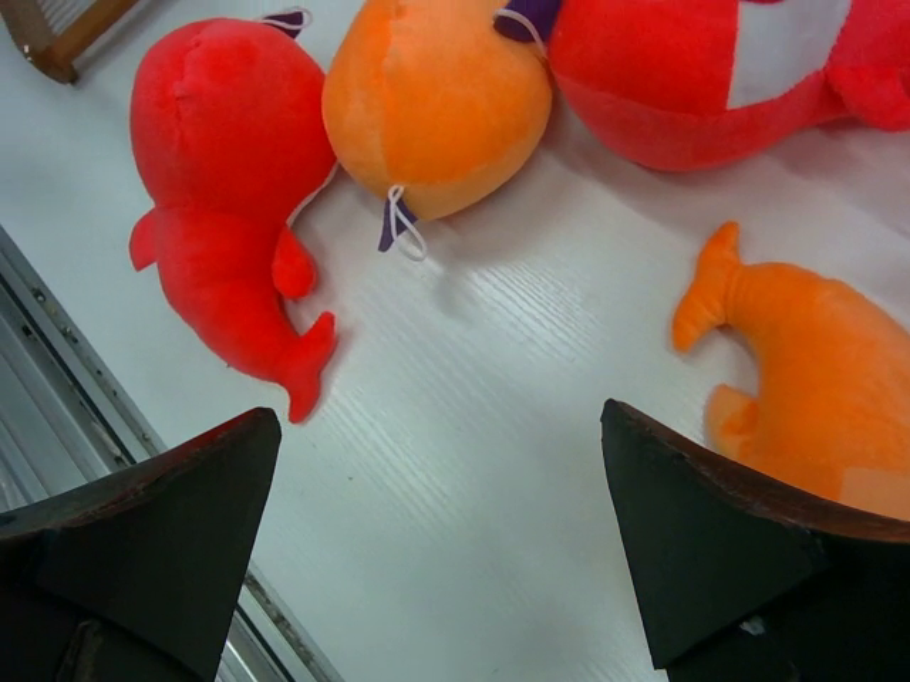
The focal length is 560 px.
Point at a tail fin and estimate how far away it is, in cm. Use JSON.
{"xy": [700, 313], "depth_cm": 26.7}
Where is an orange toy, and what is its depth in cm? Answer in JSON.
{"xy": [826, 425], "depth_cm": 20.2}
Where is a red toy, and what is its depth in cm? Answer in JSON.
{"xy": [684, 84], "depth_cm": 21.4}
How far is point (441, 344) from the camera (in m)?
0.319
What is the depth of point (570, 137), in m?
0.320
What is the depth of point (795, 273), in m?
0.241
